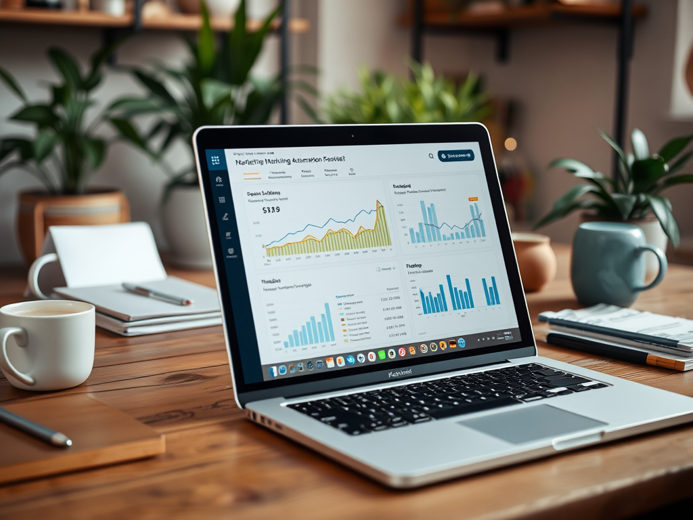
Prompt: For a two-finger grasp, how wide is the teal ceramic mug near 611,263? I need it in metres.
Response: 0.112

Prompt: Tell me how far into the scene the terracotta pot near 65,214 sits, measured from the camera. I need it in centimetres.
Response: 173.6

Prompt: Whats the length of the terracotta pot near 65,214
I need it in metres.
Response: 0.164

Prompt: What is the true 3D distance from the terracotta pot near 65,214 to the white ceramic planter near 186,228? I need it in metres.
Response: 0.179

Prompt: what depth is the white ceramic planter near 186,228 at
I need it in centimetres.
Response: 178.4

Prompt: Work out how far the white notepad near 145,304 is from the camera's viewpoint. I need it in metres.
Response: 1.354

